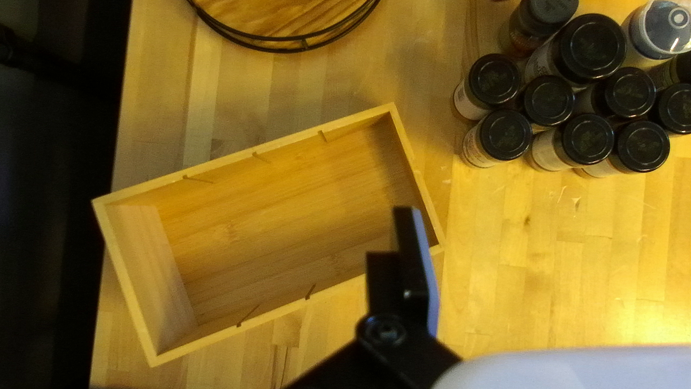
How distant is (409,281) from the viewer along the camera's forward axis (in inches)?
4.50

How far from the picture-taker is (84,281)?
80.2cm

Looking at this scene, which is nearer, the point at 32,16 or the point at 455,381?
the point at 455,381

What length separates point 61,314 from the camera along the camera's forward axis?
0.76 m

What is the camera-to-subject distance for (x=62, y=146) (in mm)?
741

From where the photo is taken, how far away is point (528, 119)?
476 mm

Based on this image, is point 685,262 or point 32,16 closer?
point 685,262

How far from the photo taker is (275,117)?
584 millimetres

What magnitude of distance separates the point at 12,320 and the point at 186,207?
29.1 centimetres

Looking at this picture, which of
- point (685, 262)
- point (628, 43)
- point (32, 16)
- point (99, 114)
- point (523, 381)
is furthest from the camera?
point (99, 114)

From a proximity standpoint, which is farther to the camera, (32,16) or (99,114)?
(99,114)

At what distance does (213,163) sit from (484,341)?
0.33 metres

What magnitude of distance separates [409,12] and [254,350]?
388mm

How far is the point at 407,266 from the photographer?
119mm

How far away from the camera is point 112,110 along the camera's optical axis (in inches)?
33.82

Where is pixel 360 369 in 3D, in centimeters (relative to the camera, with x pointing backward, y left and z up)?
(-10.4, -0.3, -3.2)

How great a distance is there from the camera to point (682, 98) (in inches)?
18.27

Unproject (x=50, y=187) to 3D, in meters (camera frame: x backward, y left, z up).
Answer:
(-0.723, 0.385, 0.009)

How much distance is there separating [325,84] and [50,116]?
0.39 m

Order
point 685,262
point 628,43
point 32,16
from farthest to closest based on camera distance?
point 32,16, point 685,262, point 628,43

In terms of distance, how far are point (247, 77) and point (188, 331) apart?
0.27 metres

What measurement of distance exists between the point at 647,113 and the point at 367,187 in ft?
0.86

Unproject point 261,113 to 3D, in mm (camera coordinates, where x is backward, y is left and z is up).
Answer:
(-584, 89, 85)
